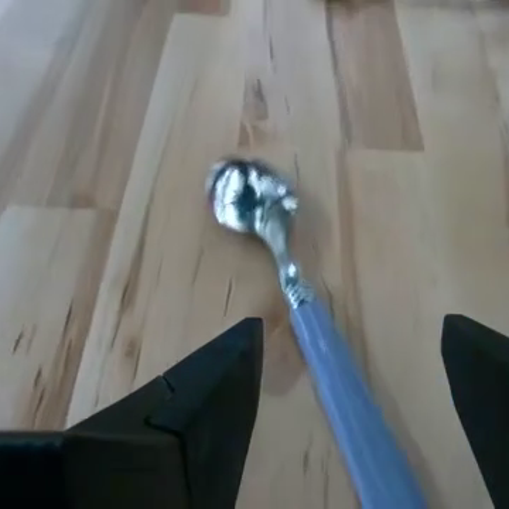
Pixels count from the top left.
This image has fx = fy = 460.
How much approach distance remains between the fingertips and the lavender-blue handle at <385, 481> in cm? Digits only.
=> 0.7
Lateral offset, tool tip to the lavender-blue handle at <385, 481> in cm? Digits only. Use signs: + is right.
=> 1.0
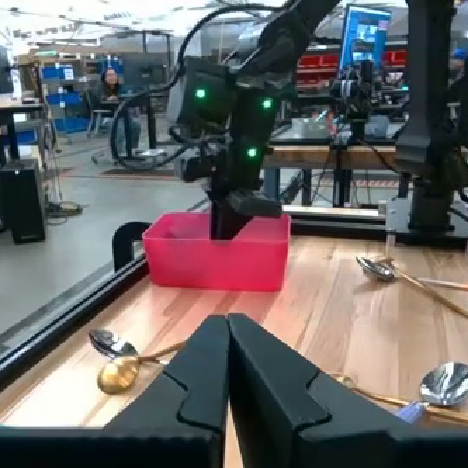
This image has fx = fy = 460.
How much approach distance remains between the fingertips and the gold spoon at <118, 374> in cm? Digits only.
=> 24.6
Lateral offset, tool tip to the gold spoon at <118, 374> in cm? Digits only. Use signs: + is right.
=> -7.3
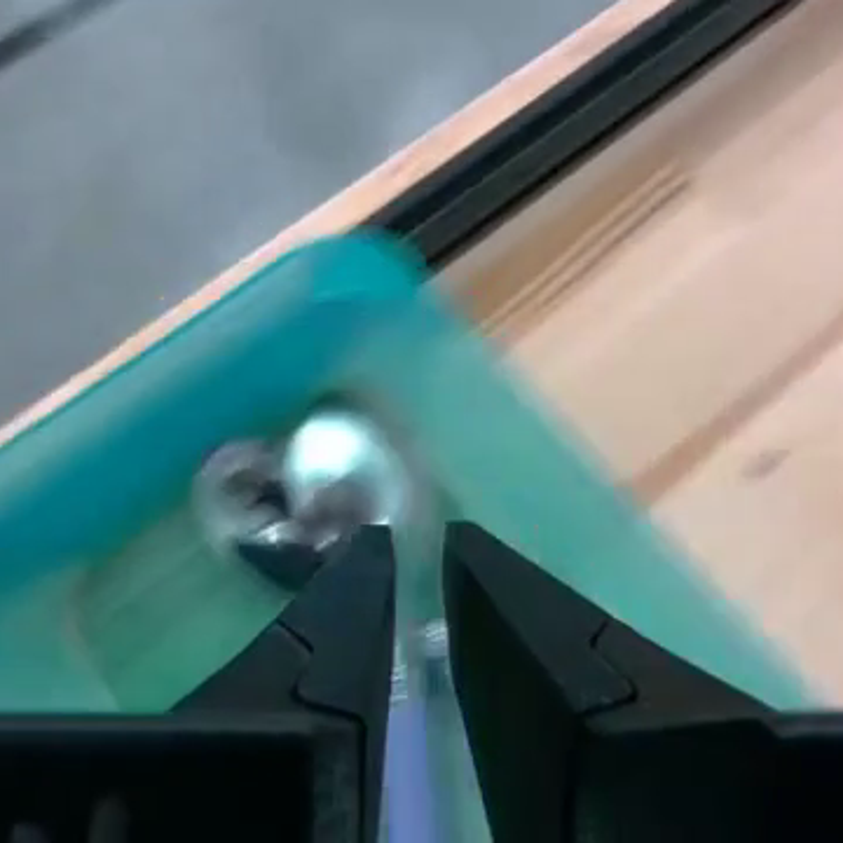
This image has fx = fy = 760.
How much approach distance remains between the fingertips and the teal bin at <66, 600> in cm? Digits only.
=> 8.1
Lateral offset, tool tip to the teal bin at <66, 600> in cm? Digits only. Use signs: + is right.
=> -8.9
